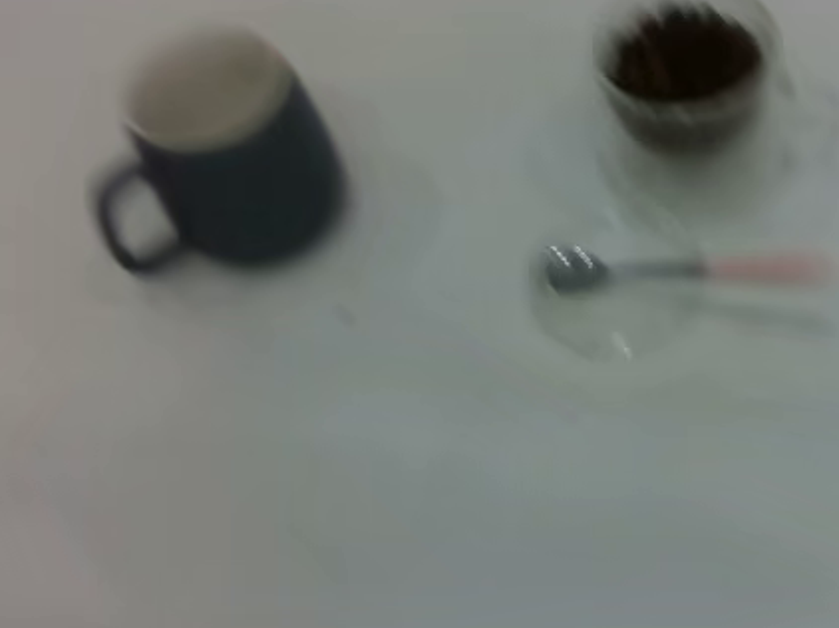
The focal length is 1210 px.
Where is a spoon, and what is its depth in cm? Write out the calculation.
Pixel: (573, 269)
Edge pixels: (539, 269), (830, 269)
Span in the image = 830 - 539 = 291 px
True span ≈ 14.0 cm
Distance = focal length * true span / span in the image = 1210 * 14.0 / 291 = 58.2 cm
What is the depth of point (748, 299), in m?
0.575
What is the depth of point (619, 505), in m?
0.529
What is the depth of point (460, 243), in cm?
61.0
